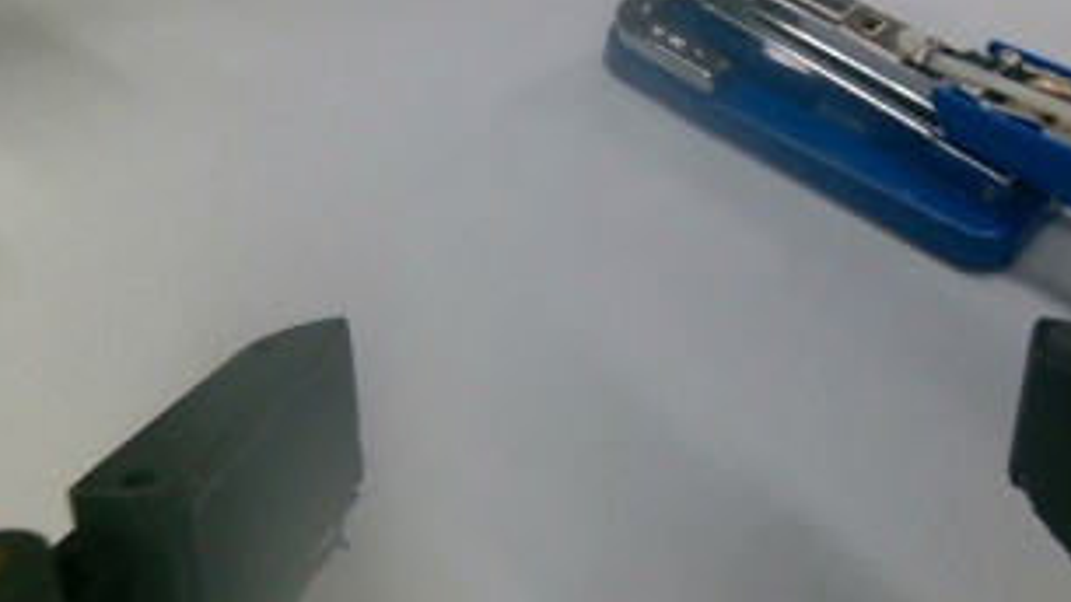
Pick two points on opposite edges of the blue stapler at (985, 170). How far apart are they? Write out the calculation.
True size ≈ 5.0 cm
Opposite edges: (946, 261), (1035, 56)
Size in the image = √((1035 − 946)² + (261 − 56)²) = 223 px
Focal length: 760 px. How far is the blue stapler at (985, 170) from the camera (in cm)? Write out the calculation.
Depth = focal length × true size ÷ size in the image = 760 × 5.0 ÷ 223 = 17.0 cm
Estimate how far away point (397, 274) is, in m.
0.194
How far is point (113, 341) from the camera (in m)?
0.191
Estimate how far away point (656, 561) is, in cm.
14.5
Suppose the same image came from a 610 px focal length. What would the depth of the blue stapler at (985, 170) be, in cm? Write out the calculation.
Depth = focal length × true size ÷ size in the image = 610 × 5.0 ÷ 223 = 13.7 cm
